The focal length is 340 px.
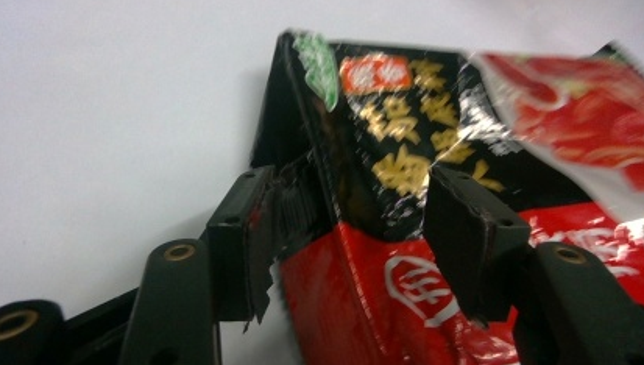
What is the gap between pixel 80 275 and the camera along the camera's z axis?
4.37 inches

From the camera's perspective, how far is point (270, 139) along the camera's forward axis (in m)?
0.138

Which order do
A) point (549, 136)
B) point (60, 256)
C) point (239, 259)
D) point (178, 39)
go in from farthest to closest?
point (178, 39) → point (549, 136) → point (60, 256) → point (239, 259)

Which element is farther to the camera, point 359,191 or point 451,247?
point 359,191

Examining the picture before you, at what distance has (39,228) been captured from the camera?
117mm

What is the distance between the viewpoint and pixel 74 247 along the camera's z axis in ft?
0.379

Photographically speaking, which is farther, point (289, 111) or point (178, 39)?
point (178, 39)

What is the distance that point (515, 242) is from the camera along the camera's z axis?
70mm

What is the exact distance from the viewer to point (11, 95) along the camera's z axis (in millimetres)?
144

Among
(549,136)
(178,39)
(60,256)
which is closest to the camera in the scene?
(60,256)

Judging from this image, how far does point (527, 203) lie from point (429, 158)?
40 millimetres

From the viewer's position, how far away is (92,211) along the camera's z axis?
0.123 meters

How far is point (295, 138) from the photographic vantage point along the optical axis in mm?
126

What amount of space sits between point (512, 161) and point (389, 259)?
74mm

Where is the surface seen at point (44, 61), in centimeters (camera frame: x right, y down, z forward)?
(-13.1, -5.7, 15.8)

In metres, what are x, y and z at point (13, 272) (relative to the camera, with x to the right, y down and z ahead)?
(-0.099, 0.029, 0.108)

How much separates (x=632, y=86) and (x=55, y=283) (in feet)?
0.833

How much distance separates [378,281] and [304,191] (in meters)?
0.036

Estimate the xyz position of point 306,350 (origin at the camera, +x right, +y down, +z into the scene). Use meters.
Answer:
(-0.005, 0.055, 0.110)

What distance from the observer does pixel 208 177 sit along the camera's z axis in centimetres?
14.0

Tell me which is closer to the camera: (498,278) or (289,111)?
(498,278)

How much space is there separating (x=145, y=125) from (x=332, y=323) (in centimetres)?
11.6

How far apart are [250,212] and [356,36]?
0.576 ft
